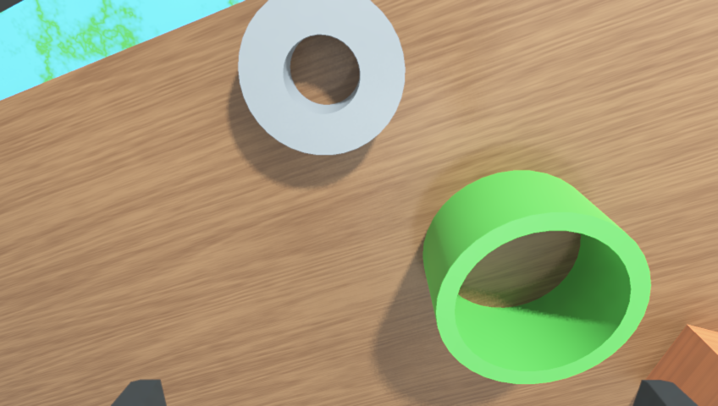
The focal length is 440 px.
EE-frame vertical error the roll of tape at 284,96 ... Up 48 millimeters
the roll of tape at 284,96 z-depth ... 185 millimeters
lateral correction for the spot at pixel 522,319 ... Right
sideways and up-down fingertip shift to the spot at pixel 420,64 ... Right 18 millimeters and up 59 millimeters
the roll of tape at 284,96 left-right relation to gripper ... Left
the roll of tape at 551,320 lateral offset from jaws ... Right 93 millimeters
